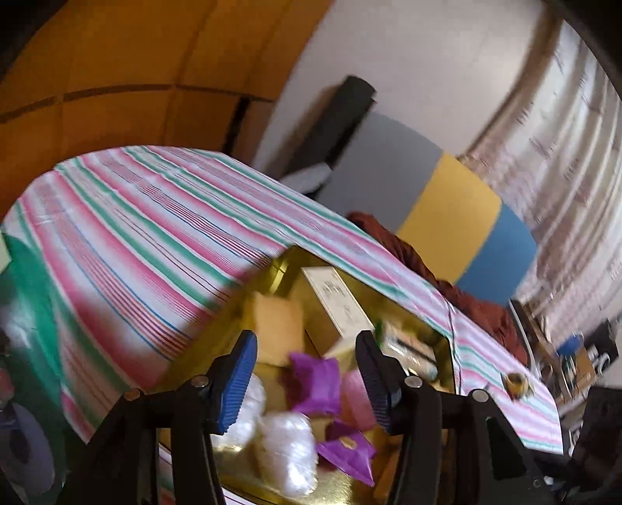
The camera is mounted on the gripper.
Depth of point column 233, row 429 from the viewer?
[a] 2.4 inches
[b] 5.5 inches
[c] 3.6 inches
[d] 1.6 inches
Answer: [b] 5.5 inches
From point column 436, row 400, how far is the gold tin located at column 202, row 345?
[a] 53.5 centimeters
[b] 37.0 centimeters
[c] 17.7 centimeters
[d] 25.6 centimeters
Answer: [c] 17.7 centimeters
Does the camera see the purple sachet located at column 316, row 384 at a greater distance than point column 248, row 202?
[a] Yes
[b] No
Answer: [b] No
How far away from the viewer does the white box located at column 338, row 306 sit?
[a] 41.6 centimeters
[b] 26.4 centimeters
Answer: [b] 26.4 centimeters
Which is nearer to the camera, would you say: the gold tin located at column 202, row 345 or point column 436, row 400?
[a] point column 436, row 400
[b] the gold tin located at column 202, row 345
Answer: [a] point column 436, row 400
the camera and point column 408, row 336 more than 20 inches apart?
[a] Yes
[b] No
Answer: [b] No
